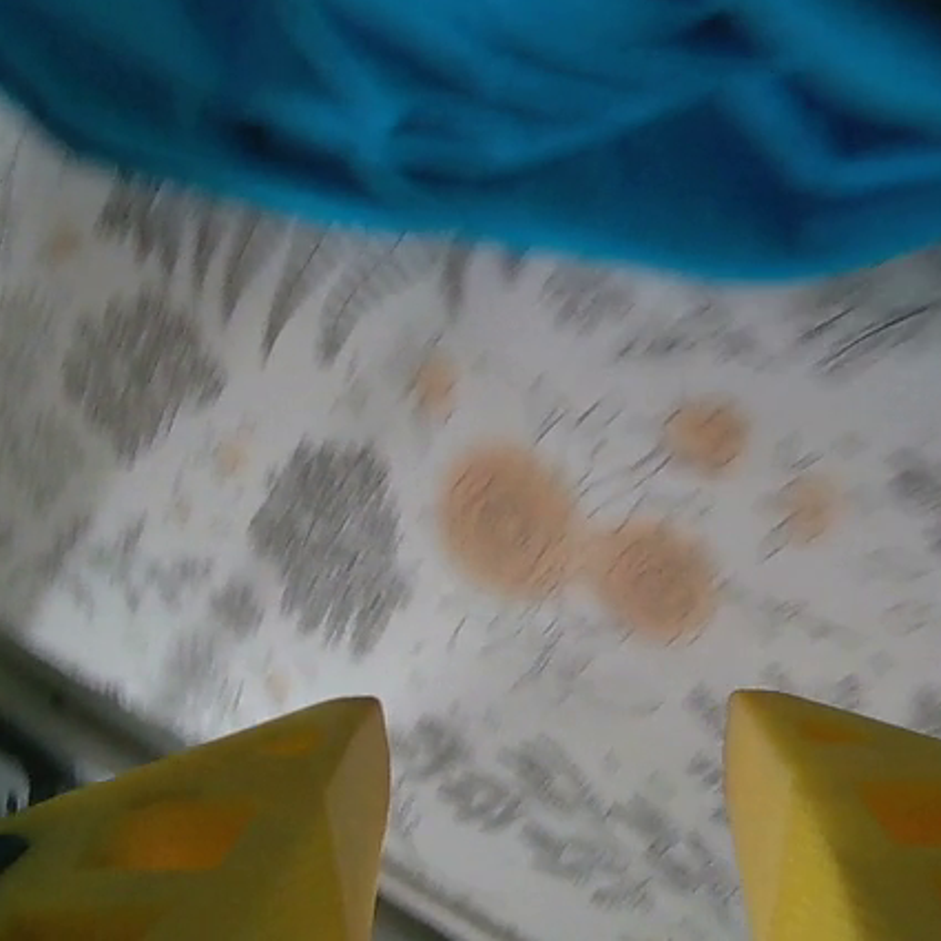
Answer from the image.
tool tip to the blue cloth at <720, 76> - 5.0 inches
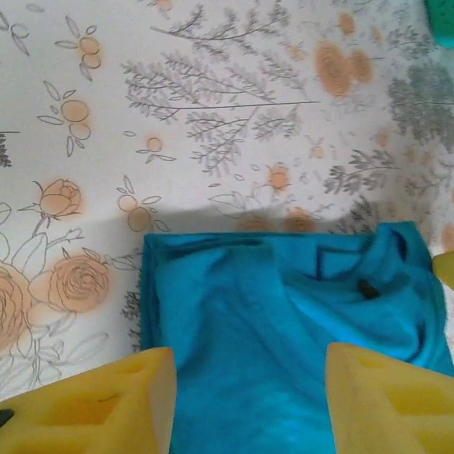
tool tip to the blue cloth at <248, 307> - 3.8 inches
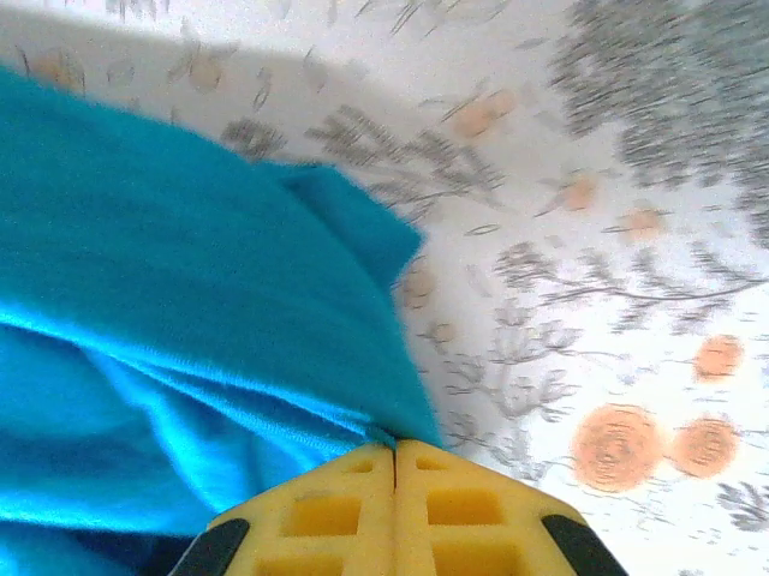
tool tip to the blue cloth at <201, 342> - 1.8 inches
